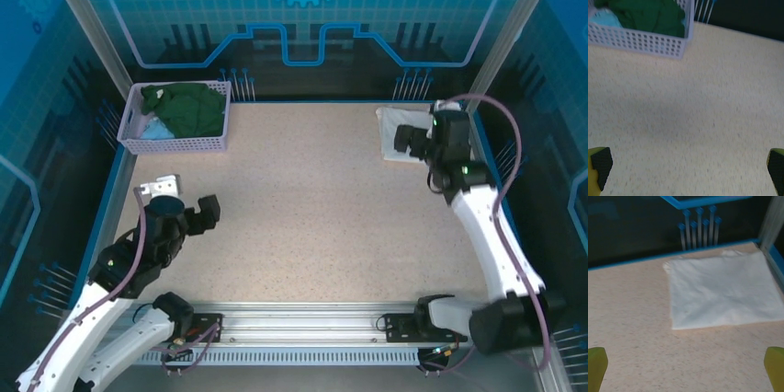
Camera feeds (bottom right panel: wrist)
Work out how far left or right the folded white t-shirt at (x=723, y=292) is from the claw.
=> right: 4.2 inches
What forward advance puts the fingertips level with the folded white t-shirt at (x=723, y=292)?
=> approximately 12.9 inches
